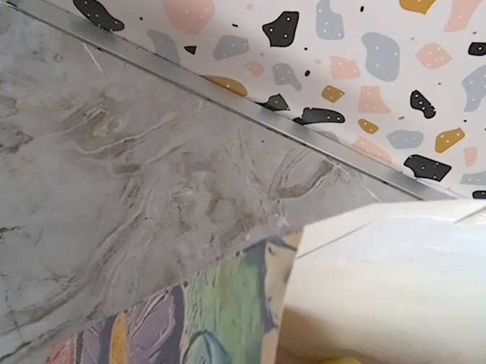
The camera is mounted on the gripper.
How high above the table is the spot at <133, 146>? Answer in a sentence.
It's 0.0 cm up.
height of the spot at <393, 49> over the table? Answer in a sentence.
It's 11.3 cm up.
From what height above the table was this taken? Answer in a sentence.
It's 35.6 cm up.
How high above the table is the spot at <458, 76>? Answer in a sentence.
Its height is 12.1 cm.
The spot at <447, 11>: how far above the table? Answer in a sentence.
Its height is 16.9 cm.
